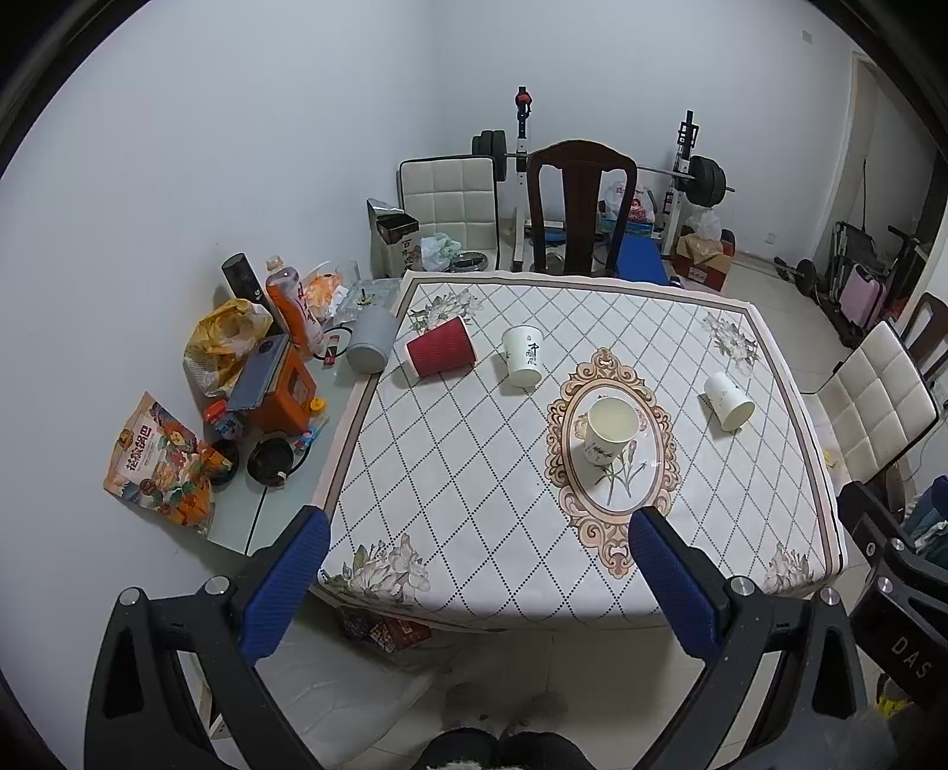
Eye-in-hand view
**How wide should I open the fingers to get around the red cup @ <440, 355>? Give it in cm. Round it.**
10 centimeters

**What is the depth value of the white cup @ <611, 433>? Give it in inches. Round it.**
17 inches

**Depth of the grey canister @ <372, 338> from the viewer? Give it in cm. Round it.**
60 centimeters

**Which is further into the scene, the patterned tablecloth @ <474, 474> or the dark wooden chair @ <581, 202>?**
the dark wooden chair

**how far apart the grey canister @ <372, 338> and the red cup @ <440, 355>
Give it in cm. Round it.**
13 centimeters

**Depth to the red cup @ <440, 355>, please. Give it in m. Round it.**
0.59 meters

